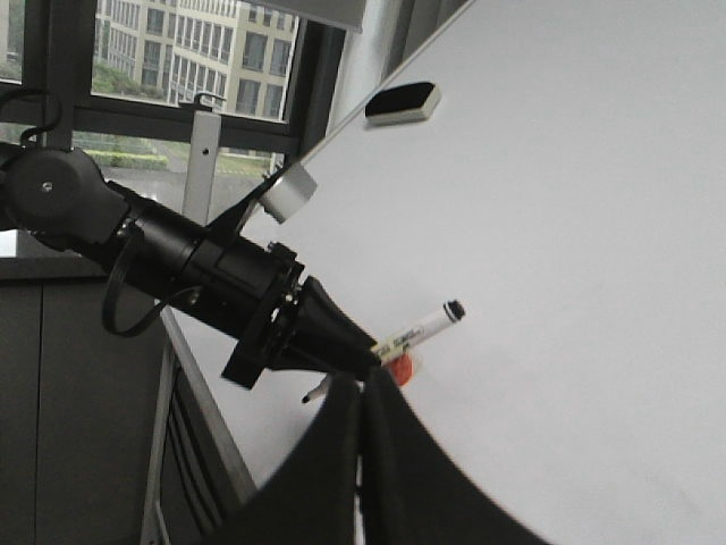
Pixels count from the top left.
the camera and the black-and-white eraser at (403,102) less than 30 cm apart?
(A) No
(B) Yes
A

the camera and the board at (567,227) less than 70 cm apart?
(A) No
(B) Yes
B

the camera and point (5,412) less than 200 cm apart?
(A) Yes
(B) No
A

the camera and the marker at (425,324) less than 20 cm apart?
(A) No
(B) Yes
A

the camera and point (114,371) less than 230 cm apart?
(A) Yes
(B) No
A

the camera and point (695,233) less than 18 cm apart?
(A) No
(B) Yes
A

